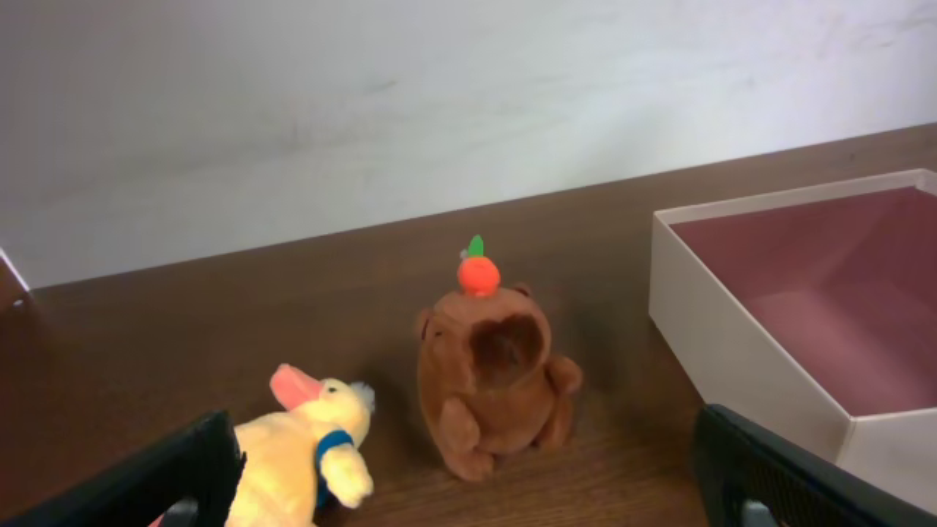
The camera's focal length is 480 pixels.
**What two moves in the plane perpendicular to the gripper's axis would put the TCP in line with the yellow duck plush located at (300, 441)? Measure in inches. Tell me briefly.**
It's 3.6 inches to the left and 5.1 inches down.

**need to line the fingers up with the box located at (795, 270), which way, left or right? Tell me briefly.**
Right, judging by the image.

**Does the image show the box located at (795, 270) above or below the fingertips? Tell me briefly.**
In the image, the box located at (795, 270) is above the fingertips.

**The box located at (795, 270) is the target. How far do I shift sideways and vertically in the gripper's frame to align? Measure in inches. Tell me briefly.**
You'd move 9.9 inches to the right and 3.6 inches down.

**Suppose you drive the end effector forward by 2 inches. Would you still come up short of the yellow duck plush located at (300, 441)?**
Yes

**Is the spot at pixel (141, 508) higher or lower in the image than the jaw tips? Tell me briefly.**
In the image, the spot at pixel (141, 508) appears lower than the jaw tips.

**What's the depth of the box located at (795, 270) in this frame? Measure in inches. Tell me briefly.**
It's 14.3 inches away.

